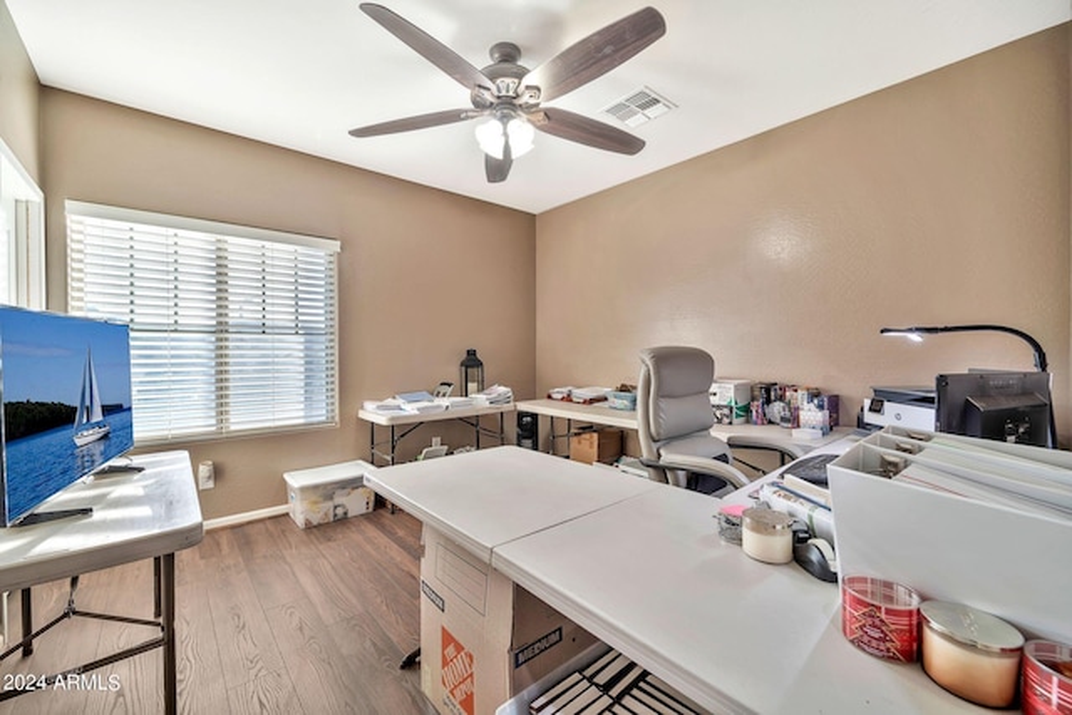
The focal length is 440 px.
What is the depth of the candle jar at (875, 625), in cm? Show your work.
Opposite edges: (880, 578), (880, 658)
Real span ≈ 11.0 cm
Apparent span = 658 - 578 = 80 px
Distance from the camera = focal length × real span / apparent span = 440 × 11.0 / 80 = 60.5 cm
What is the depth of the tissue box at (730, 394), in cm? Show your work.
Opposite edges: (709, 391), (751, 393)
Real span ≈ 27.0 cm
Apparent span = √((751 - 709)² + (393 - 391)²) = 42 px
Distance from the camera = focal length × real span / apparent span = 440 × 27.0 / 42 = 282.9 cm
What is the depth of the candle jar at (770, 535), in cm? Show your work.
Opposite edges: (767, 507), (767, 564)
Real span ≈ 11.3 cm
Apparent span = 564 - 507 = 57 px
Distance from the camera = focal length × real span / apparent span = 440 × 11.3 / 57 = 87.2 cm
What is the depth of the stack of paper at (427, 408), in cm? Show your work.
Opposite edges: (404, 409), (446, 405)
Real span ≈ 31.9 cm
Apparent span = √((446 - 404)² + (409 - 405)²) = 42 px
Distance from the camera = focal length × real span / apparent span = 440 × 31.9 / 42 = 334.2 cm
